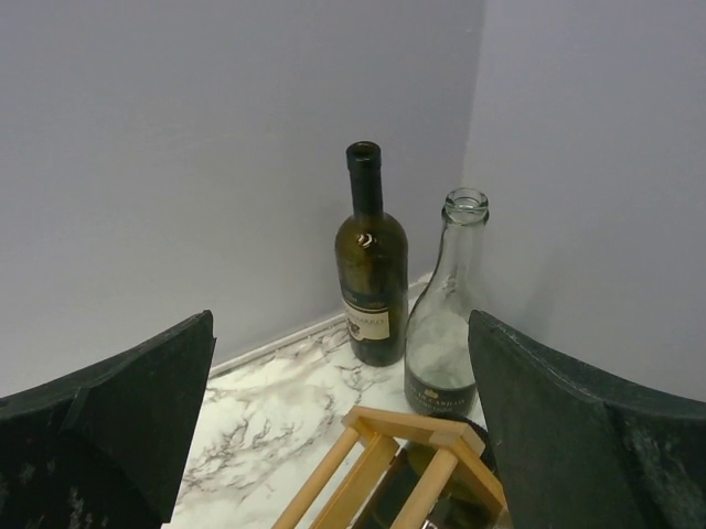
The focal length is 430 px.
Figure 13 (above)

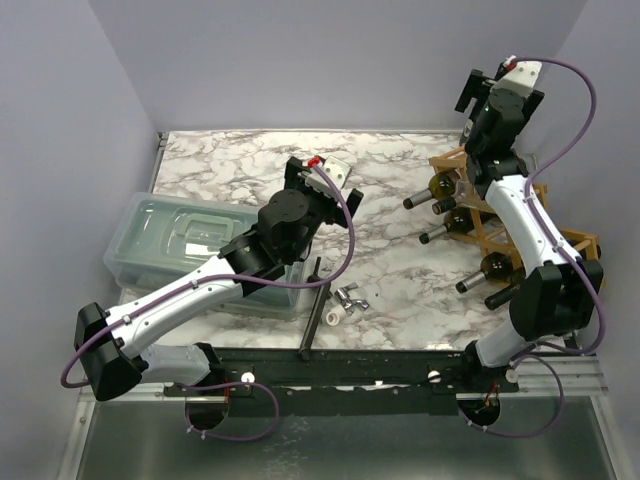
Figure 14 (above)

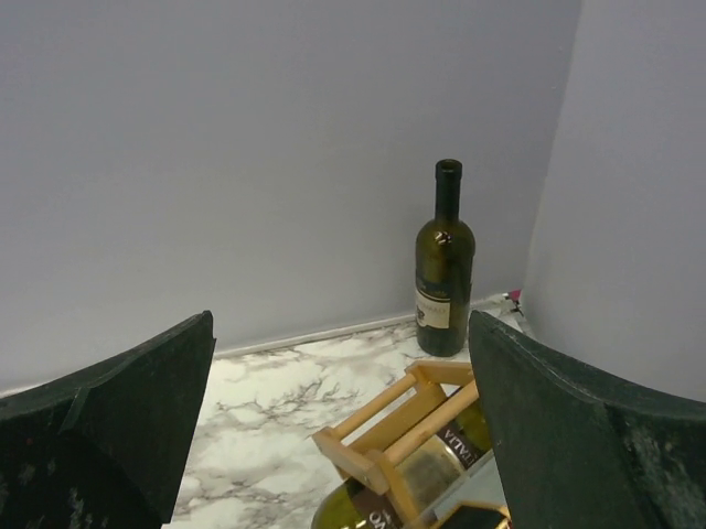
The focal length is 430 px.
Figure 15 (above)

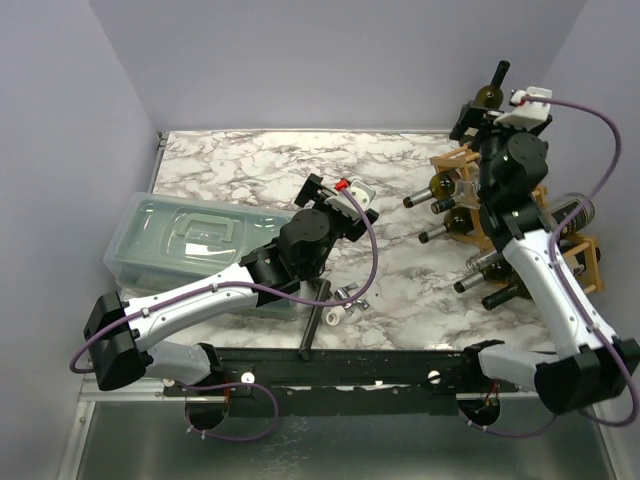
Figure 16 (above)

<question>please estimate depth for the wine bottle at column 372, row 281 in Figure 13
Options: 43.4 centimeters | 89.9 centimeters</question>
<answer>43.4 centimeters</answer>
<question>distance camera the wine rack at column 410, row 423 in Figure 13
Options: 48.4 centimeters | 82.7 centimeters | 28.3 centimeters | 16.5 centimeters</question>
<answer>28.3 centimeters</answer>
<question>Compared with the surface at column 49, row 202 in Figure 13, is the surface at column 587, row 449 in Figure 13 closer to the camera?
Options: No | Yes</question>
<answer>Yes</answer>
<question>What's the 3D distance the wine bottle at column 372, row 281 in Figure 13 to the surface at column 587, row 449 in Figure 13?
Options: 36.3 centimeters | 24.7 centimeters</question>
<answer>36.3 centimeters</answer>
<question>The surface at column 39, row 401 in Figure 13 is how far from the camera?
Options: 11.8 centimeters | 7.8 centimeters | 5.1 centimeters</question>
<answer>7.8 centimeters</answer>
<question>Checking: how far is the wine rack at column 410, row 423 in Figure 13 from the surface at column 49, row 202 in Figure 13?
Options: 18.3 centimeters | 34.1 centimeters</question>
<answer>34.1 centimeters</answer>
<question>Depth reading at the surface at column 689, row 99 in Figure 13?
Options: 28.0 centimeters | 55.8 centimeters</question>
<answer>28.0 centimeters</answer>
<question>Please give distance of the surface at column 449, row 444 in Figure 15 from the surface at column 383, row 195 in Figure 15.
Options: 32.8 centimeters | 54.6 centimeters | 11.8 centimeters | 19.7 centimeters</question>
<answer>32.8 centimeters</answer>
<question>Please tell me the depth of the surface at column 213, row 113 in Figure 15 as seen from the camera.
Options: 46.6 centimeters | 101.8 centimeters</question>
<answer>46.6 centimeters</answer>
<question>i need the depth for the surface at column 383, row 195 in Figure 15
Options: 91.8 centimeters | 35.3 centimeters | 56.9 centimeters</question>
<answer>56.9 centimeters</answer>
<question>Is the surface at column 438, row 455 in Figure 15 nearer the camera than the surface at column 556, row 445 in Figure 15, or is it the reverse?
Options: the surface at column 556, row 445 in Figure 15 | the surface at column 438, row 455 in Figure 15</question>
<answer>the surface at column 556, row 445 in Figure 15</answer>
